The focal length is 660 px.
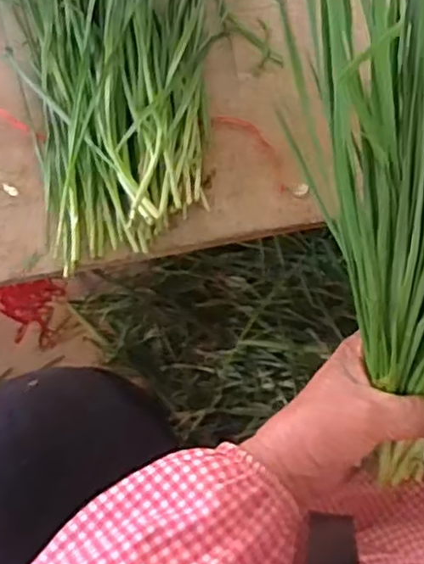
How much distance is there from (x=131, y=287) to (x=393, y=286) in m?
0.57

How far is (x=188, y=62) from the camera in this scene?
1.653 ft

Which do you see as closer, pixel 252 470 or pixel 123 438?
pixel 252 470

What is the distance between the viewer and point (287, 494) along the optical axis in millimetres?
366

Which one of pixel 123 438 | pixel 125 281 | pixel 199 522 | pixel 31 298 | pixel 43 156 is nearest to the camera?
pixel 199 522

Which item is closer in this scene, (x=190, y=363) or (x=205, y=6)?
(x=205, y=6)

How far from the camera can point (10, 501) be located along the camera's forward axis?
0.38 meters

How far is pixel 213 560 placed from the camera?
0.34 metres

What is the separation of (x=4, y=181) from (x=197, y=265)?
1.168 feet

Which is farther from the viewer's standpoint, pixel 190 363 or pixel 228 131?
pixel 190 363

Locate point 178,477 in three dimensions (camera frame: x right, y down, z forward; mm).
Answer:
(-16, 100, 363)

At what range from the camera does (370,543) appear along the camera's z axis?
20.42 inches

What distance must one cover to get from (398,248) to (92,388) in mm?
211

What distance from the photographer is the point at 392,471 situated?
37.6cm

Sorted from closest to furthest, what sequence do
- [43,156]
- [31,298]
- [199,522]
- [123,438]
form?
[199,522] < [123,438] < [43,156] < [31,298]

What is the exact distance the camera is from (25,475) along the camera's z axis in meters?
0.38

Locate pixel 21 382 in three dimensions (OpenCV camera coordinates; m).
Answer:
(-0.113, 0.058, 0.418)

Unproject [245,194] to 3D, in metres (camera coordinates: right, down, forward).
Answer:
(0.026, -0.068, 0.495)

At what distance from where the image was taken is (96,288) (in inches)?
34.67

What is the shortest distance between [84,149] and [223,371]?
1.181ft

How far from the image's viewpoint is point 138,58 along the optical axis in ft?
1.63

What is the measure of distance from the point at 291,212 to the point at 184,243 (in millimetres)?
82

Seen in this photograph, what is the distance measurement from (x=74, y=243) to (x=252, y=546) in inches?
9.71
